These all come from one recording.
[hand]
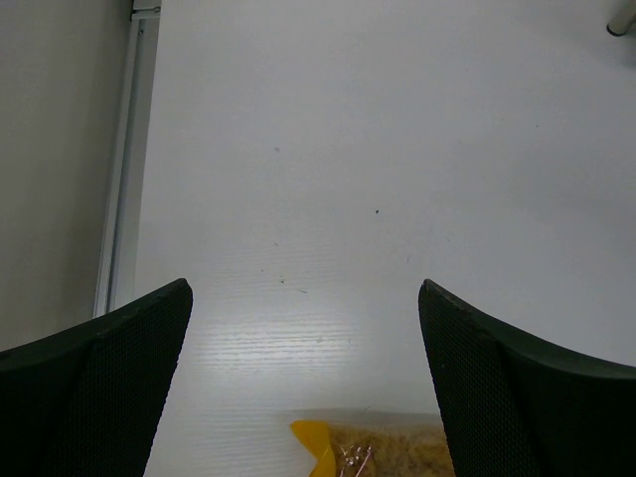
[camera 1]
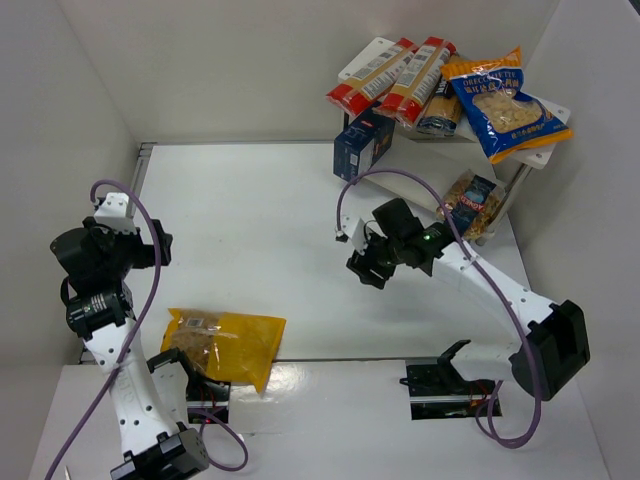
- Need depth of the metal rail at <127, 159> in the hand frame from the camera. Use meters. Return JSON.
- {"value_m": 0.463}
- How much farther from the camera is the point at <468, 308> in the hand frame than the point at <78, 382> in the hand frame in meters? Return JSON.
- {"value_m": 0.022}
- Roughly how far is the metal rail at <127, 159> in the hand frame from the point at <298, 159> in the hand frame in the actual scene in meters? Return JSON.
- {"value_m": 0.205}
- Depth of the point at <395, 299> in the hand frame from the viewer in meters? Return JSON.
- {"value_m": 0.398}
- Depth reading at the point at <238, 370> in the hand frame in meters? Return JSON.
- {"value_m": 0.376}
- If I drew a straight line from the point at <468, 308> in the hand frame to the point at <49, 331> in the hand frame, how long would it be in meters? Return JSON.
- {"value_m": 0.438}
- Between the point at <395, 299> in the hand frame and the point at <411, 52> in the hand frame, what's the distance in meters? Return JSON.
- {"value_m": 0.328}
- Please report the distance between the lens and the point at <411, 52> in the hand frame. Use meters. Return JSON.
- {"value_m": 0.506}
